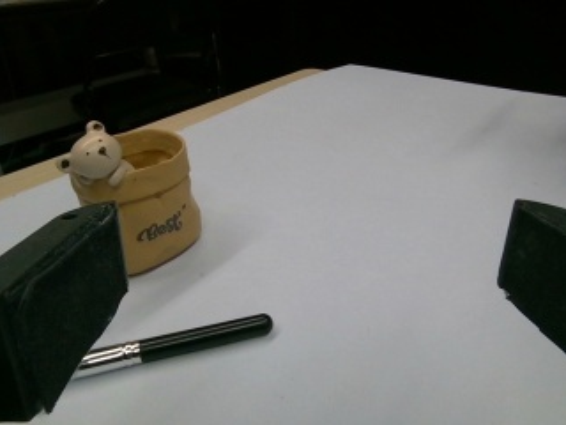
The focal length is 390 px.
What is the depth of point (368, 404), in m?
0.189
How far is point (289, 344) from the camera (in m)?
0.220
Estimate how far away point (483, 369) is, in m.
0.204
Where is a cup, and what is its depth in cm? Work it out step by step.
Pixel: (140, 202)
Edge pixels: (98, 120), (184, 250)
Size in the image = √((184 − 98)² + (250 − 120)²) = 156 px
Physical size ≈ 10.5 cm
Depth = focal length × physical size ÷ size in the image = 390 × 10.5 ÷ 156 = 26.2 cm
